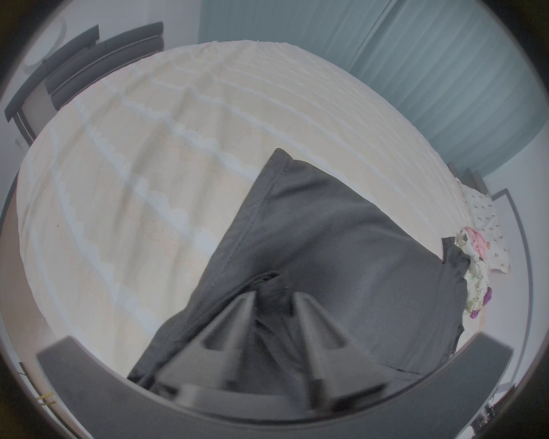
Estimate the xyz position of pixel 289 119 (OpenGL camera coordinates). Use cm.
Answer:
(2.4, 15.0, -19.6)

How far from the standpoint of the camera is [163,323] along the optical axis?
79 millimetres

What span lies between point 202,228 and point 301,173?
4.14 inches

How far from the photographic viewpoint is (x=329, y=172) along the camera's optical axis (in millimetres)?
174

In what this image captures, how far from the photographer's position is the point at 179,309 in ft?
0.284

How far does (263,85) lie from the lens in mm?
223

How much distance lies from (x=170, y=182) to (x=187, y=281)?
0.287ft

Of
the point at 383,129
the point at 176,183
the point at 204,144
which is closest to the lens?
the point at 176,183

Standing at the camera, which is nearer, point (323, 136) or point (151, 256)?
point (151, 256)

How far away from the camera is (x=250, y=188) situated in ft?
0.447

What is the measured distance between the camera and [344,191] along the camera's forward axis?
0.155 meters

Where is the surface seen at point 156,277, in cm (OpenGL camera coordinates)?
(-8.8, -4.3, -8.9)

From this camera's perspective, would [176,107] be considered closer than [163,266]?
No

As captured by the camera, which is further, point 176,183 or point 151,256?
point 176,183

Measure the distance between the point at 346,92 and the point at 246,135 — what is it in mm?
464

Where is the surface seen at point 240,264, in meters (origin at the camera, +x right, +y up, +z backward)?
(-0.025, -0.033, -0.106)

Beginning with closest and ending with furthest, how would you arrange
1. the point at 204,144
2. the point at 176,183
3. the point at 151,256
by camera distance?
the point at 151,256, the point at 176,183, the point at 204,144

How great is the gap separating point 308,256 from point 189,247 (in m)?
0.096

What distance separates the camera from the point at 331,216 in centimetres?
13.7

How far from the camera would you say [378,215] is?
15.6cm

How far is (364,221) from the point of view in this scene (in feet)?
0.482

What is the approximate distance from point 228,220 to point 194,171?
5.9 cm

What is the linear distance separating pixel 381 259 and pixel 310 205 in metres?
0.103
